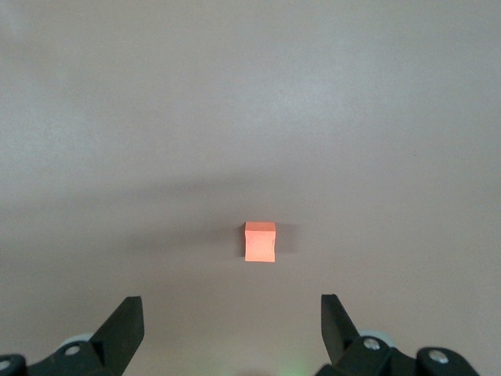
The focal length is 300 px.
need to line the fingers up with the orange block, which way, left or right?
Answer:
Right
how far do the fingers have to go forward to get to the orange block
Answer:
Around 16.4 inches
